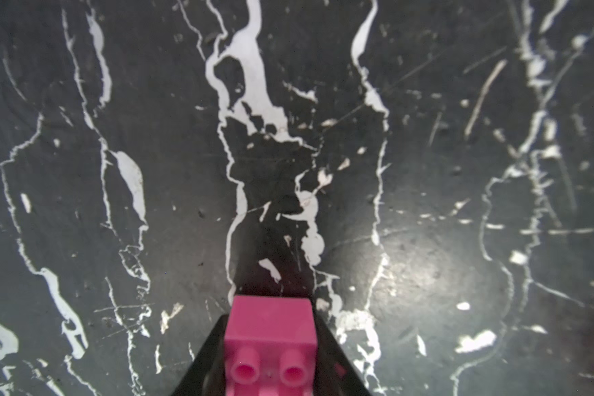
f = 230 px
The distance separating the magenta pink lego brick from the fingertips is 0.02 m.
